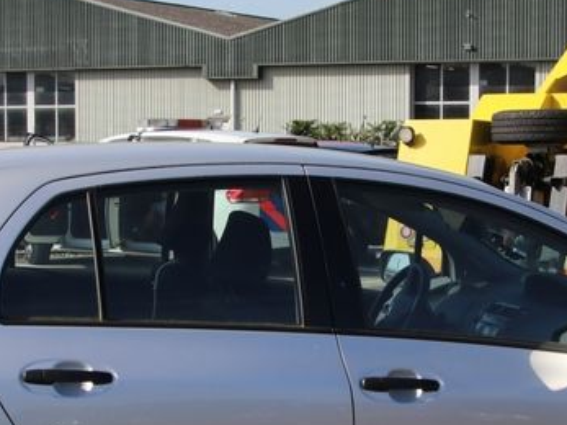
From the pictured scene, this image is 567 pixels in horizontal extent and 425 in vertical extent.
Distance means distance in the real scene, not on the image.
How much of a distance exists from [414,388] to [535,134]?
773 cm

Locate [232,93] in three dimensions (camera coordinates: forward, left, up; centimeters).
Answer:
(5134, 161, 375)

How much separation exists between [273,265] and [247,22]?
5756 centimetres

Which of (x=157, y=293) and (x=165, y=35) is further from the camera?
(x=165, y=35)

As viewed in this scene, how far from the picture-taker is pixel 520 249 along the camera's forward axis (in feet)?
16.7

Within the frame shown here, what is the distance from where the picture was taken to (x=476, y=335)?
16.1 feet

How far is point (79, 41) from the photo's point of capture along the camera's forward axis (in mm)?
53021

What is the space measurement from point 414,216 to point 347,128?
42275 millimetres

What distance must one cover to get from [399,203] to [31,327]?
1.27m

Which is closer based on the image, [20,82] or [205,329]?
[205,329]

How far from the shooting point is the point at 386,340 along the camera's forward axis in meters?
4.76

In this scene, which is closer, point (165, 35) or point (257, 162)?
point (257, 162)

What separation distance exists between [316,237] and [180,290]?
454 mm

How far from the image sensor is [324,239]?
4.83 m

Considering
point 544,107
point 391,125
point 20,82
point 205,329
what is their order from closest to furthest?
point 205,329, point 544,107, point 391,125, point 20,82

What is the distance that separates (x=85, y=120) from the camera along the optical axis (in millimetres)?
53342

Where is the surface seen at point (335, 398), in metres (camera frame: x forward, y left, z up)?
(4.61, -0.15, -0.54)

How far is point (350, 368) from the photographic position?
4.66 metres

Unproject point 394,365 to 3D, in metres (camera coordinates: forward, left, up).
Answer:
(4.72, -0.33, -0.45)

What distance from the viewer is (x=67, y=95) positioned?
53.9 metres

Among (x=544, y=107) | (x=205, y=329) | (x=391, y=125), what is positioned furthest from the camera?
(x=391, y=125)

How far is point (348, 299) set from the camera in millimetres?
4781

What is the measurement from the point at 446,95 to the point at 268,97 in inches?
242
